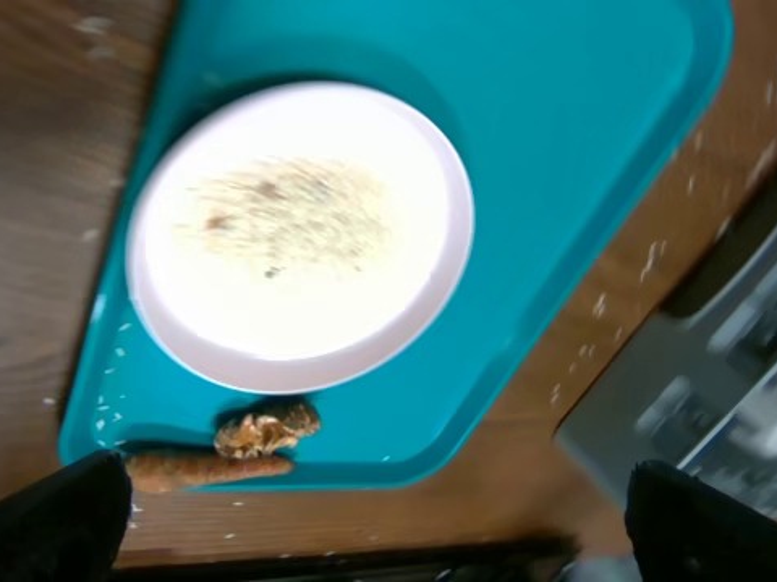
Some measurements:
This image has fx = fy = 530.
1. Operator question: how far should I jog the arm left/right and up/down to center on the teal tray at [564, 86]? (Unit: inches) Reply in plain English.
Approximately 4.2 inches to the right and 1.8 inches up.
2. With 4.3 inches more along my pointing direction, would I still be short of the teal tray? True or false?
True.
